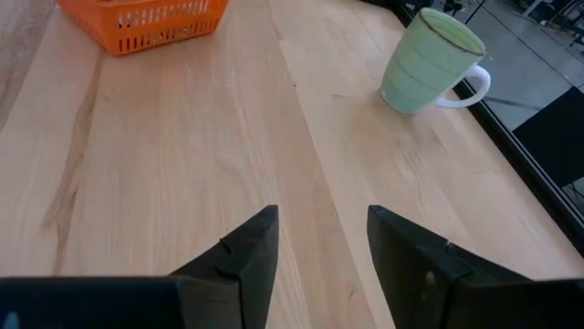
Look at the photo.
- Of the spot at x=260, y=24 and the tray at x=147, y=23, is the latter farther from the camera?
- Nope
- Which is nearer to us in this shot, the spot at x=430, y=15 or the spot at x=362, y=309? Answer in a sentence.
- Of the spot at x=430, y=15 and the spot at x=362, y=309, the camera is closer to the spot at x=362, y=309.
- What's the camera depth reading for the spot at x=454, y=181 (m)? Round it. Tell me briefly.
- The spot at x=454, y=181 sits 0.34 metres from the camera.
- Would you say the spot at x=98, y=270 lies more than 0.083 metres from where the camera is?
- Yep
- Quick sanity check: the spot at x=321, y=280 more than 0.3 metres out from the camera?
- Nope
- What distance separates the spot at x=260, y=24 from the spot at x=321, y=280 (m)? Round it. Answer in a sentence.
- Measured in 3D, the distance from the spot at x=260, y=24 to the spot at x=321, y=280 is 0.34 metres.
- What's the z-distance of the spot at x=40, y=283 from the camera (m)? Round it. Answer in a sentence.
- The spot at x=40, y=283 appears at a camera distance of 0.04 metres.
